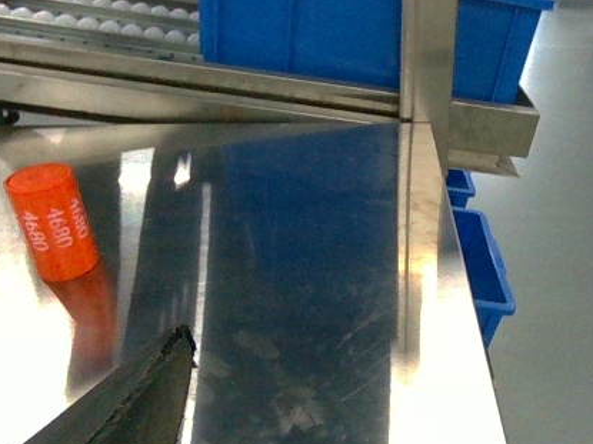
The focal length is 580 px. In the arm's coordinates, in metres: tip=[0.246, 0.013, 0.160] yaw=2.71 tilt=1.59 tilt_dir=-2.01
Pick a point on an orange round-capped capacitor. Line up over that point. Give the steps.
Orange round-capped capacitor: pixel (45, 194)
Where the gripper would land: below the image
Offset right in the image ~ -0.244 m
Offset up in the image ~ 0.285 m
Image right, in the arm's axes = (cos(yaw), sin(yaw)) = (cos(2.71), sin(2.71)) = (-0.908, 0.418)
Image up, in the arm's axes = (-sin(yaw), cos(yaw)) = (-0.418, -0.908)
Move = offset right * image right + offset up * image up = -0.244 * (-0.908, 0.418) + 0.285 * (-0.418, -0.908) = (0.102, -0.361) m
Target = tip + move = (0.246, 0.013) + (0.102, -0.361) = (0.348, -0.348) m
Distance to move = sqrt(0.102**2 + (-0.361)**2) = 0.375 m
Lined up to begin with (within 0.02 m)? 0.375 >= 0.02, so no
